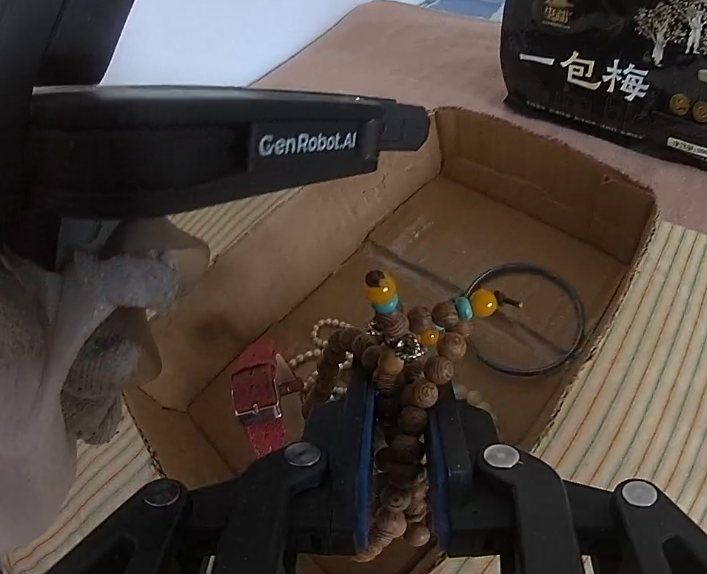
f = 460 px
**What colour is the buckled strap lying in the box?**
The buckled strap is red.

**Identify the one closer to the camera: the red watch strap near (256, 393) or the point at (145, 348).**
point at (145, 348)

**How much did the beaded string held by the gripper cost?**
The photo can't show what it cost, so I can't tell.

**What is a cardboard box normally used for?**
Holding, storing or shipping things

